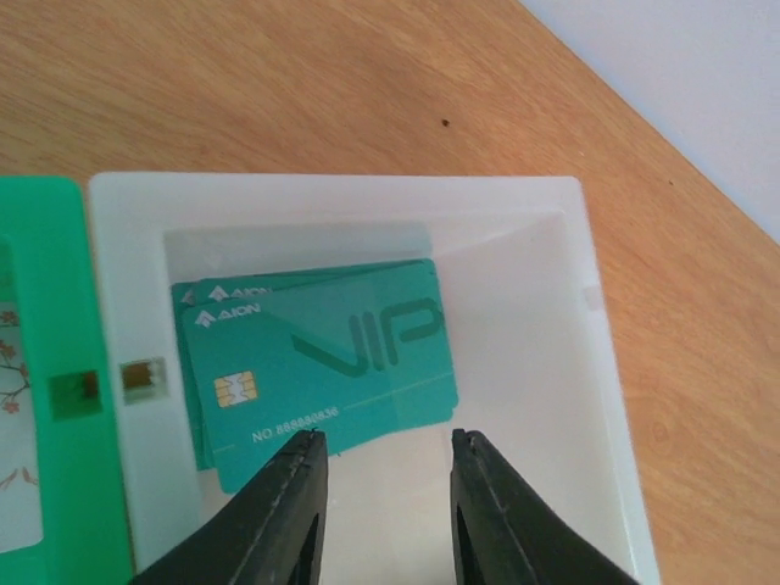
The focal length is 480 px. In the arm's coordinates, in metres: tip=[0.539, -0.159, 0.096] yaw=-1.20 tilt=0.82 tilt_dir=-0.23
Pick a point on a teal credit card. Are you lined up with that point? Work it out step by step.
Teal credit card: pixel (345, 356)
Where the gripper would land, going straight down: (271, 425)
Offset right in the picture ≈ 0.018 m
Offset up in the picture ≈ 0.023 m
Picture right, in the arm's axes = (cos(yaw), sin(yaw)) = (cos(-1.20), sin(-1.20)) = (0.362, -0.932)
Picture up, in the arm's axes = (-sin(yaw), cos(yaw)) = (0.932, 0.362)
Move = offset right × picture right + offset up × picture up = 0.018 × (0.362, -0.932) + 0.023 × (0.932, 0.362) = (0.028, -0.008) m
New position = tip + move = (0.539, -0.159) + (0.028, -0.008) = (0.567, -0.167) m
Length of the move = √(0.028² + (-0.008)²) = 0.029 m
Lined up (within 0.02 m)? 0.029 ≥ 0.02, so no
